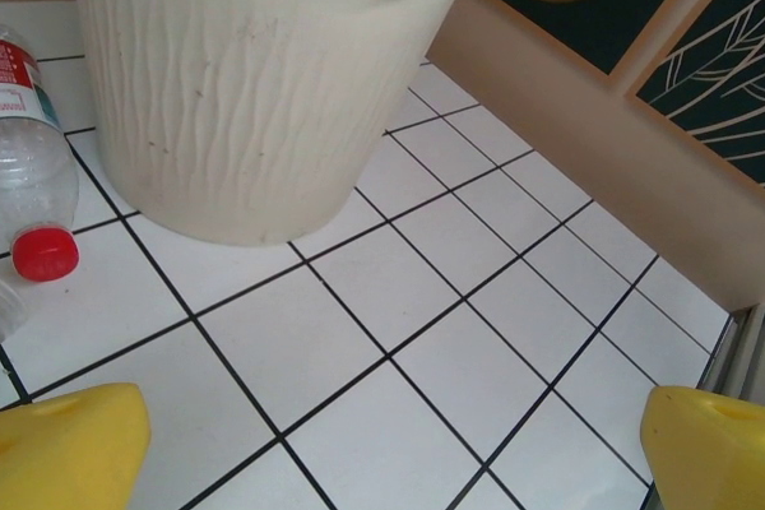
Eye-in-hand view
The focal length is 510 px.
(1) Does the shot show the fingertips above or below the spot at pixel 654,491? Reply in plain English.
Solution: The fingertips appear above the spot at pixel 654,491 in the shot.
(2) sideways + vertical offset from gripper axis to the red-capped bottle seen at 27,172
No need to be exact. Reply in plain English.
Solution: Move the gripper 25 cm left and 5 cm down.
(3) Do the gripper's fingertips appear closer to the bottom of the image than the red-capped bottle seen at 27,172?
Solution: Yes.
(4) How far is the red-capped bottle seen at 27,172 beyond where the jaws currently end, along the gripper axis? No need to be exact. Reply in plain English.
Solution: Around 25 cm to go.
